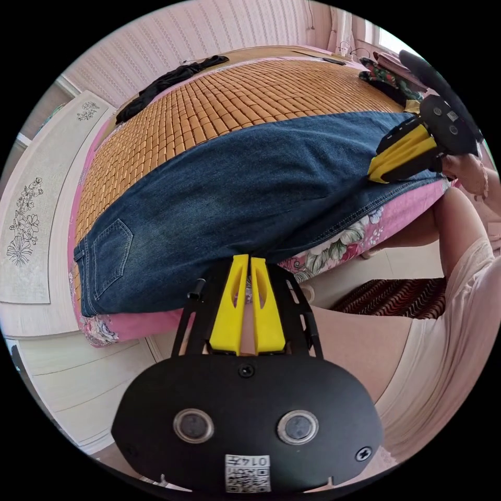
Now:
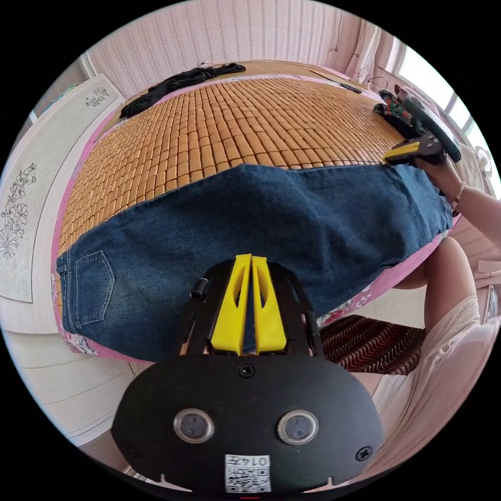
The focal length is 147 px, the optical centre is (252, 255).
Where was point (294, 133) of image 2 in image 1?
[284, 102]
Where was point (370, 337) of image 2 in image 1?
[392, 294]
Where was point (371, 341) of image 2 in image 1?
[393, 297]
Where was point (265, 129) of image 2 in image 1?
[257, 103]
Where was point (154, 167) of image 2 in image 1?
[162, 149]
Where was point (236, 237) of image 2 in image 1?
[244, 180]
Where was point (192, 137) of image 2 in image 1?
[193, 120]
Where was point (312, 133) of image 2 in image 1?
[300, 100]
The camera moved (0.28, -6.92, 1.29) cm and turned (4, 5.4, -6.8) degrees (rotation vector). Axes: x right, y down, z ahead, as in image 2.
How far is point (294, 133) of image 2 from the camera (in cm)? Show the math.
Match in image 1: (284, 102)
Lens distortion: too large to triangulate
Depth ≈ 23.9 cm
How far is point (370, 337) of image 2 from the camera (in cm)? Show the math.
Match in image 1: (392, 294)
Lens distortion: too large to triangulate
Depth ≈ 33.5 cm
